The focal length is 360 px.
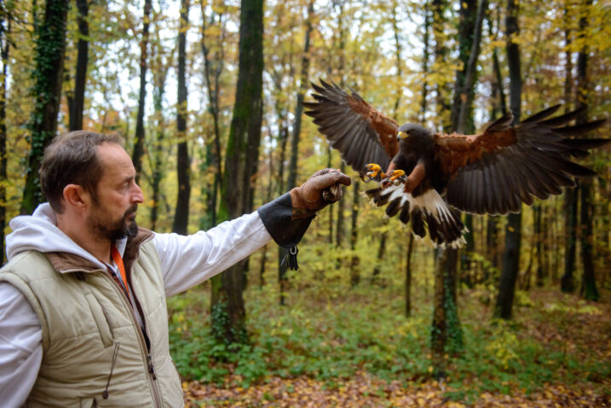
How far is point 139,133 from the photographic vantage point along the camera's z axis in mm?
10477

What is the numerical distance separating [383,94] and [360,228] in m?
6.14

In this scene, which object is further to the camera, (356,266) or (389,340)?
(356,266)

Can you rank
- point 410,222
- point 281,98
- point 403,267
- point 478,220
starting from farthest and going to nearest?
point 478,220 → point 403,267 → point 281,98 → point 410,222

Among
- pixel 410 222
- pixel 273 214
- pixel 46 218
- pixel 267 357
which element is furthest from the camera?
pixel 267 357

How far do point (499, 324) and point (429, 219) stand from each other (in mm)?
6074

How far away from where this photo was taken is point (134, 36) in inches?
353

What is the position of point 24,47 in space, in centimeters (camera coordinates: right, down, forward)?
(-717, -399, 920)

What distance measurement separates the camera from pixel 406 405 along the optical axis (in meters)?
5.10

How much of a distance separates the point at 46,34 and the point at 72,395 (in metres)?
5.84

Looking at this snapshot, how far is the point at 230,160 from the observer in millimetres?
6086

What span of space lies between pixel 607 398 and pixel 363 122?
5.12m

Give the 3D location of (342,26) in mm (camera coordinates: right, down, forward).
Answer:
(1233, -5977, 12133)

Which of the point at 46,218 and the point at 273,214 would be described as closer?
the point at 46,218

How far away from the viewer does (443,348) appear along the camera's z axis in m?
6.31

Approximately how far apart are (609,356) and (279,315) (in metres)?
6.60

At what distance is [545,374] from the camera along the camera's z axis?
5.93 m

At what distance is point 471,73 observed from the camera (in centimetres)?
547

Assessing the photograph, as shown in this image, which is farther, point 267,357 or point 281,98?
point 281,98

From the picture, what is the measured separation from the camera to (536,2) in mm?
7391

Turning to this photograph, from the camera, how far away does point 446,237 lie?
135 inches

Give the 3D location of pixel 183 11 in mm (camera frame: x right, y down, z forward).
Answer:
(-2468, -3892, 7305)

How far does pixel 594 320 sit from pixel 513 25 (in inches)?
291
